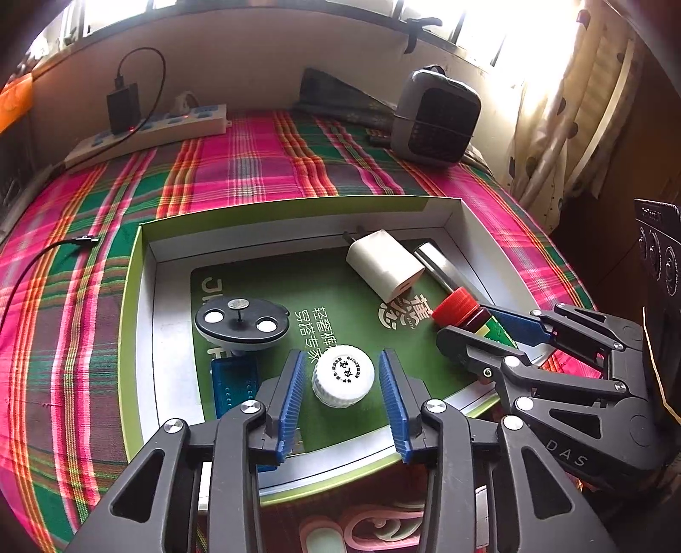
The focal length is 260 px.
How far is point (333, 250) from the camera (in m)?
0.18
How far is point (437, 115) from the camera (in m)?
0.26
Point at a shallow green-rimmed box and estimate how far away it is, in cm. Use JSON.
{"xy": [159, 386], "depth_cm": 10.3}
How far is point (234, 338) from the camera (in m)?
0.10
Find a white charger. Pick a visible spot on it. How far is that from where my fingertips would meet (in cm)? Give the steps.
Where the fingertips would meet: at (339, 357), depth ≈ 13.1 cm
White charger: at (377, 256), depth ≈ 15.6 cm
Ahead = object depth − fingertip depth = 15.6 − 13.1 = 2.5 cm
Right of the fingertips ≈ 2.3 cm
Down from the fingertips ≈ -5.5 cm
Distance = √(ahead² + right² + down²) = √(2.5² + 2.3² + (-5.5)²) = 6.5 cm
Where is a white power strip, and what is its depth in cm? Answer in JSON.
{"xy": [209, 120], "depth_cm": 25.2}
